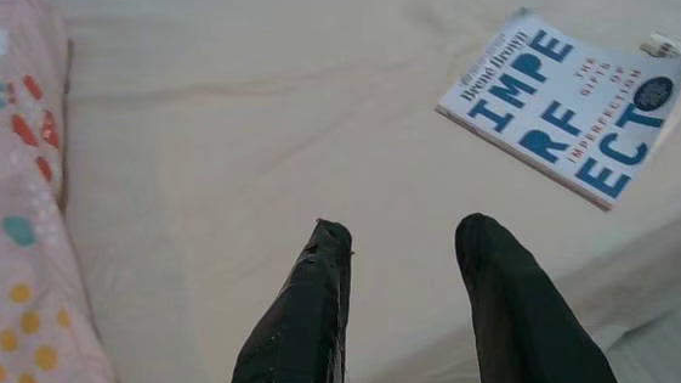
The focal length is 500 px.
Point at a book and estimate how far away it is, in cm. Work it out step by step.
Position in the image: (580, 111)
Opposite edges: (491, 44), (656, 142)
Apparent size = √((656 - 491)² + (142 - 44)²) = 192 px
Physical size ≈ 18.7 cm
Distance from the camera = focal length × physical size / apparent size = 500 × 18.7 / 192 = 48.7 cm
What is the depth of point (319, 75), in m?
0.56
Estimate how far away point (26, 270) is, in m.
0.35
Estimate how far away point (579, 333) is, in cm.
7.0
